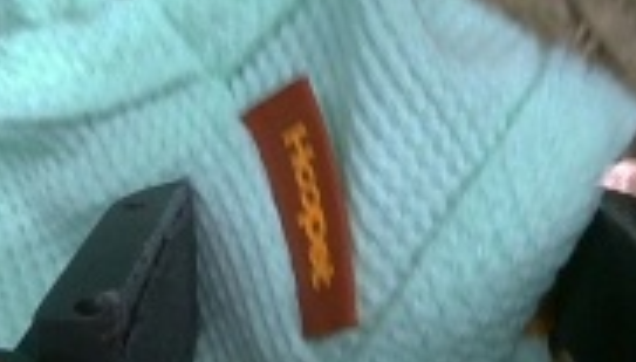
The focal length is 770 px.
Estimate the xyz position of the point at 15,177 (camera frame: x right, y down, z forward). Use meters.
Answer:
(-0.039, 0.000, 0.097)

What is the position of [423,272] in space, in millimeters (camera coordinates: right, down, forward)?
(12, 10, 87)

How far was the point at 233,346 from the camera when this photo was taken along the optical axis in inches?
3.61

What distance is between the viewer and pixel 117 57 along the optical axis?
0.316 feet

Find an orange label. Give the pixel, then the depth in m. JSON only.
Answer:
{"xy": [303, 209], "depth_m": 0.091}

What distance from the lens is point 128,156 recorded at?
3.79 inches

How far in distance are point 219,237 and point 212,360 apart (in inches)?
0.59

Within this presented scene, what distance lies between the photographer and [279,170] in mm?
93

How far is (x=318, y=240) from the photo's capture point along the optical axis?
0.295 feet

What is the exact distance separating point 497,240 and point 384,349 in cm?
1.8

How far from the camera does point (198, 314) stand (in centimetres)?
9.4

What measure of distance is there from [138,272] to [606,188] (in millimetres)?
57

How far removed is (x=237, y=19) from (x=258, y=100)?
1.1 cm

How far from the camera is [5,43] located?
93mm

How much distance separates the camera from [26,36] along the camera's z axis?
94mm
